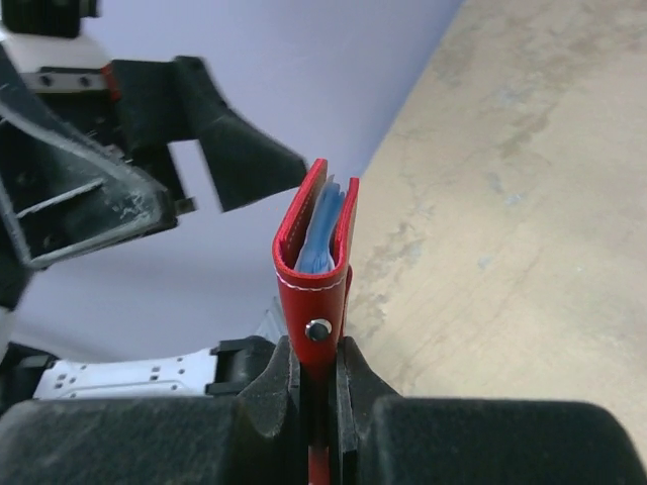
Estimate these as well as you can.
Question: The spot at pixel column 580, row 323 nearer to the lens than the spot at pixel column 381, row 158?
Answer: yes

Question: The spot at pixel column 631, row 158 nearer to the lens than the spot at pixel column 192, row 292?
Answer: yes

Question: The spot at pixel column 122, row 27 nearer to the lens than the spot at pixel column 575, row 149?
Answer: no

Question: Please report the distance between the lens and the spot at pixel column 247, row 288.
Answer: 778 millimetres

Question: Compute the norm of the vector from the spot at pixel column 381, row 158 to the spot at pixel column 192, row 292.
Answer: 386 millimetres

